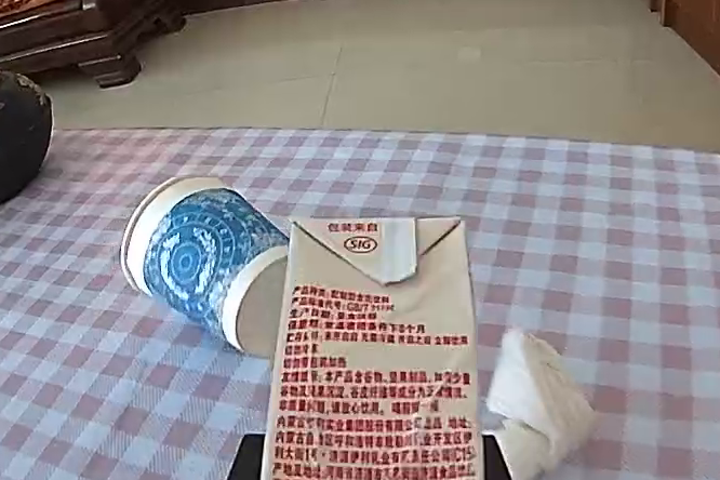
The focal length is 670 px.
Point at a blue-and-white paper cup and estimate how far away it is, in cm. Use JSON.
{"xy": [197, 247], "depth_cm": 28.9}
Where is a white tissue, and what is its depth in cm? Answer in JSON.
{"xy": [546, 413], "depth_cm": 22.3}
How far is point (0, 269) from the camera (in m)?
0.41
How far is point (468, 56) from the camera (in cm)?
179.7
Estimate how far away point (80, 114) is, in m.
1.87
